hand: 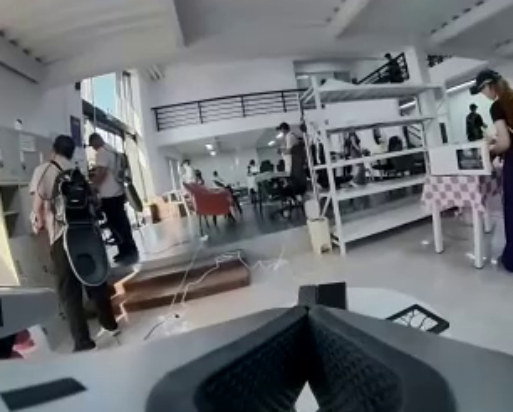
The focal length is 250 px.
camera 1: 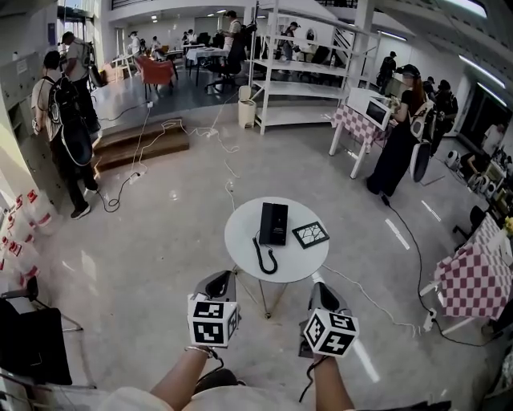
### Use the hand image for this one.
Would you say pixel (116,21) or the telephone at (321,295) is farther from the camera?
Pixel (116,21)

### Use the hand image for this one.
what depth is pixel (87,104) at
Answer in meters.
Approximately 4.39 m

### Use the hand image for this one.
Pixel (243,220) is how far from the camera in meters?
Approximately 4.29 m

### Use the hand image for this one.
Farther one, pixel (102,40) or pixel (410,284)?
Pixel (102,40)

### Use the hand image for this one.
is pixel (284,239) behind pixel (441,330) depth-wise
Yes

